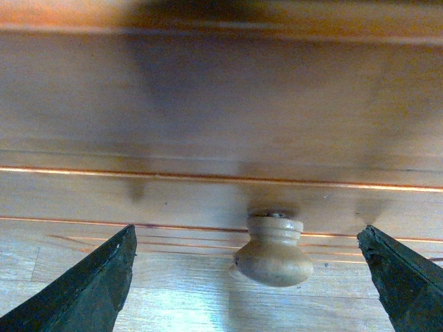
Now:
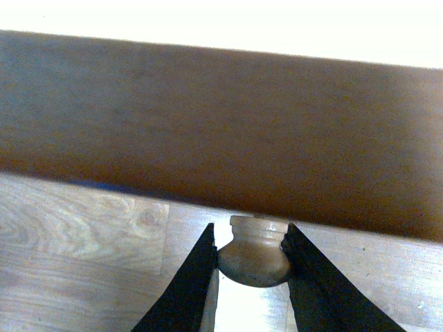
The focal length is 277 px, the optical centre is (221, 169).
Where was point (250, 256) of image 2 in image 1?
moved
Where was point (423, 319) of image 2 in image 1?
out of view
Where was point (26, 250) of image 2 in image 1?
out of view
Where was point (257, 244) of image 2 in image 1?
moved
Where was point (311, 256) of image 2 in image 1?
on the gripper
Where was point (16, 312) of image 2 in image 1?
out of view
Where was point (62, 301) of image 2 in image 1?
out of view
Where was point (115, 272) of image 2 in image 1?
out of view
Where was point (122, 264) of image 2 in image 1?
out of view
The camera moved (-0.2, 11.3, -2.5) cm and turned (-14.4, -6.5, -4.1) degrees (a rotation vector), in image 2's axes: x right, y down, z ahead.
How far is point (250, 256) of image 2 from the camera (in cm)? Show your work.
In image 1: it moved, so can't triangulate
Depth ≈ 8.0 cm
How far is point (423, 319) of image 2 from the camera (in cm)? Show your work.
In image 1: out of view, so can't triangulate
Depth ≈ 36.1 cm
